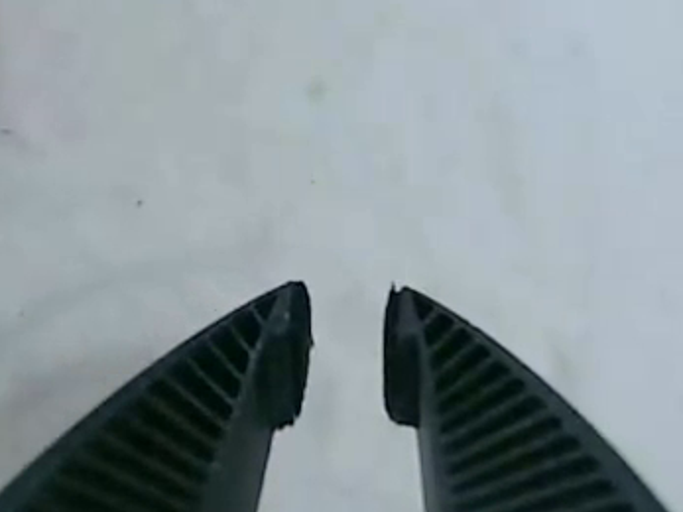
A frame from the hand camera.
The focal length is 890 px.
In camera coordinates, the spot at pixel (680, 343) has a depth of 0.255 m.
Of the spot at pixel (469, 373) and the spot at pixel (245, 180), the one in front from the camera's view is the spot at pixel (469, 373).
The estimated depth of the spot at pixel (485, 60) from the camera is 0.291 m.
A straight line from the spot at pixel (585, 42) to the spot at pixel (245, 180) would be 0.131 m long.
